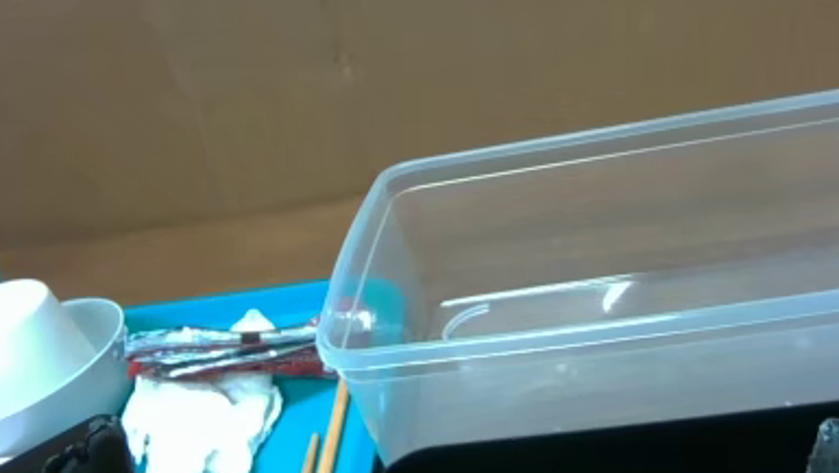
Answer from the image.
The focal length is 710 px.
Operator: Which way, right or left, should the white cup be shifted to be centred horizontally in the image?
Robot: Right.
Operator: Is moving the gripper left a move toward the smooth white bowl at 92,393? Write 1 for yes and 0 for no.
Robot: 1
